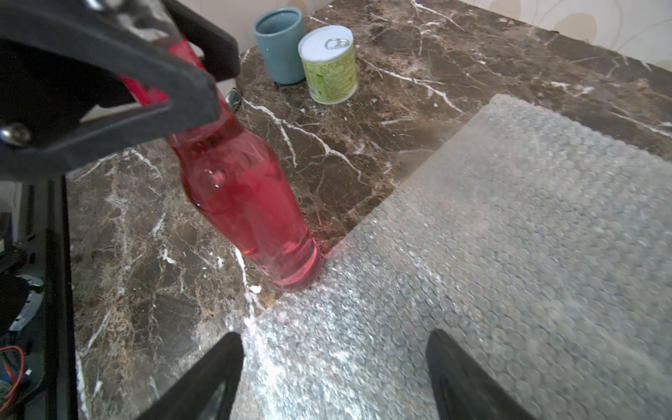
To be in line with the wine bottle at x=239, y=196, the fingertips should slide 2 in to the left.
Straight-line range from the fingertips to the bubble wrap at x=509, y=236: 8 in.
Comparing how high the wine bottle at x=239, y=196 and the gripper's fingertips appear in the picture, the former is higher.
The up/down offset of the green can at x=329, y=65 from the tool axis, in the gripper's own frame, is 4 in up.
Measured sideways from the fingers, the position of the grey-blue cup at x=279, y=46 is 3 in to the left.
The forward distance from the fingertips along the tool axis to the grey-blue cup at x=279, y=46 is 13 in.
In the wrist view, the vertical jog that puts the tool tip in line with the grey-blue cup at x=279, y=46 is 5 in up.
